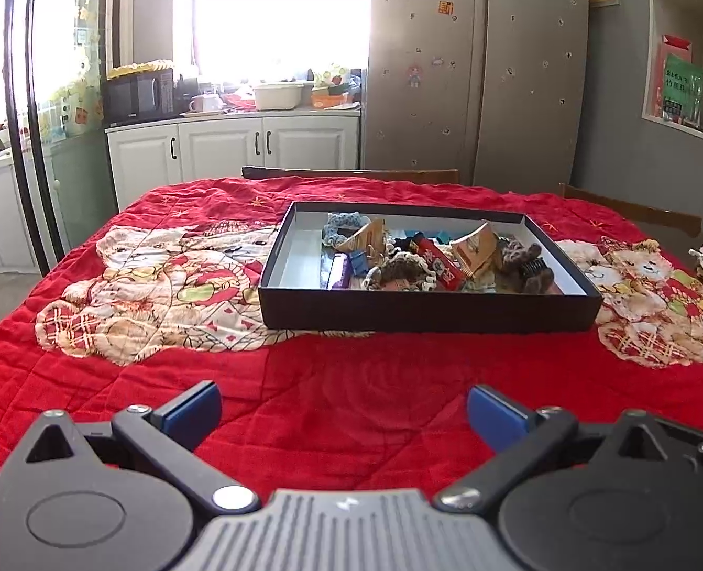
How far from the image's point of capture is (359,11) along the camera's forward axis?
5.896 ft

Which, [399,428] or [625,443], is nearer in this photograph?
[625,443]

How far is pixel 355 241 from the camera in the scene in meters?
0.412

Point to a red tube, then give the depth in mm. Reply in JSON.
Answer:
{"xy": [440, 267], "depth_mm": 378}

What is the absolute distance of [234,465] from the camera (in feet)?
0.690

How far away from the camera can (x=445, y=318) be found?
323 millimetres

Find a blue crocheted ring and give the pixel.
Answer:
(340, 220)

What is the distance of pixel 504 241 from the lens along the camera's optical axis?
16.72 inches

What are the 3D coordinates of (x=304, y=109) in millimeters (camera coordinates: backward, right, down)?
(-1773, -229, -865)

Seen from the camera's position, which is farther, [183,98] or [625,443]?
[183,98]

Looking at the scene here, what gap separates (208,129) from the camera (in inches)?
67.38

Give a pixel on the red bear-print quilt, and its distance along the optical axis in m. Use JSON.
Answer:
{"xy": [154, 283], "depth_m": 0.386}

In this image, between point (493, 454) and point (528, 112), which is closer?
point (493, 454)

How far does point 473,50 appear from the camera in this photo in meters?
1.229

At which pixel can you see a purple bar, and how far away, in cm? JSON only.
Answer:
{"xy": [340, 275], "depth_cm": 37.4}

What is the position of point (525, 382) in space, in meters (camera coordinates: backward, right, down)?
(-0.280, 0.137, 0.076)

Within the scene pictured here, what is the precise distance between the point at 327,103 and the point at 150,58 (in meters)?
1.164

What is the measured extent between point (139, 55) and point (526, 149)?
7.172 feet

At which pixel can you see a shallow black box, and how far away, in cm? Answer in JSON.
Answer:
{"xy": [427, 312], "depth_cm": 32.0}

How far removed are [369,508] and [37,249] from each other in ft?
6.579

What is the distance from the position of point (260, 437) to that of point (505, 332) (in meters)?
0.229

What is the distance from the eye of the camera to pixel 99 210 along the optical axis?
188.5cm
